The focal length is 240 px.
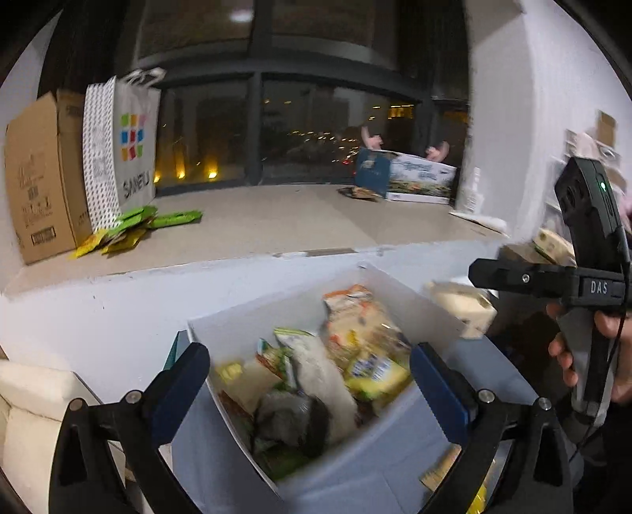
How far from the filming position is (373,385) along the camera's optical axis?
0.801ft

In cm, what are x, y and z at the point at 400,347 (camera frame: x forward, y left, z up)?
(29.2, -11.6, -9.6)

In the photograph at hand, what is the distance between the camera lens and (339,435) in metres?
0.209

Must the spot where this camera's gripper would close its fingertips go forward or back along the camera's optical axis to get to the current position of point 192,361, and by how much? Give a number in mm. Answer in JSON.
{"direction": "back", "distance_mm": 41}

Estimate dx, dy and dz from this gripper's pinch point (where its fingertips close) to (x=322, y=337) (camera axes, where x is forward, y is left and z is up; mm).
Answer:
(193, -15, -52)

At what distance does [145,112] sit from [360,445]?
87.5 cm

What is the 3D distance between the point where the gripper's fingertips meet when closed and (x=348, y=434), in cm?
16.0

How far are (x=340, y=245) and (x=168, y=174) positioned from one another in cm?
69.6

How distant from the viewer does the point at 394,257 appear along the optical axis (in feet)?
1.459

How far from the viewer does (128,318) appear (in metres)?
0.339

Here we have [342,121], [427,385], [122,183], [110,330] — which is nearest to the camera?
[427,385]

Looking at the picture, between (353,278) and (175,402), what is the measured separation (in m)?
0.341

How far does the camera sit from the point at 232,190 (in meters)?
0.731

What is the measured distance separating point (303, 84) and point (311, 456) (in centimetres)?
96.9

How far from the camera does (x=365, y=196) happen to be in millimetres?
686

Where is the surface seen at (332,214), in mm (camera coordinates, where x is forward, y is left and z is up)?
(555, -50, 139)

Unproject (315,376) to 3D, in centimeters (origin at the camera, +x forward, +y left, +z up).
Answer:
(26.5, -0.5, -12.0)

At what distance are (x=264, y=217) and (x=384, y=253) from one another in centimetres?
26.3

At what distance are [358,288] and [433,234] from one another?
257 mm

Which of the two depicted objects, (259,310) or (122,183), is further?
(122,183)

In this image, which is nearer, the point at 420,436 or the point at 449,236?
the point at 420,436

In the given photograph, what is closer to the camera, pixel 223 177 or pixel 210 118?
pixel 210 118

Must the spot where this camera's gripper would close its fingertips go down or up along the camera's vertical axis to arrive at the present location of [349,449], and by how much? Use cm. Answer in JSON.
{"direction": "down", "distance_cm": 9.4}

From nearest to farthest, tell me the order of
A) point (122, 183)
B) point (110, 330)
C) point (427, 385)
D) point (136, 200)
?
point (427, 385)
point (110, 330)
point (122, 183)
point (136, 200)

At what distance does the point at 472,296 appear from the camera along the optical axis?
367 mm

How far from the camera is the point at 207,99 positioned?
60.7 centimetres

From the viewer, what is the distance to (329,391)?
0.809 feet
